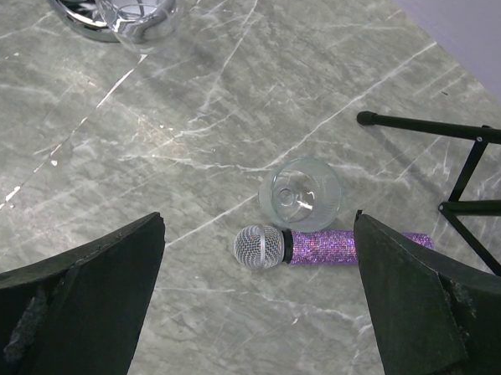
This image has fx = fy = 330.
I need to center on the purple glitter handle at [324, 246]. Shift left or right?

Right

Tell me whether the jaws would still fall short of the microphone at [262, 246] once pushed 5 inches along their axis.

Nope

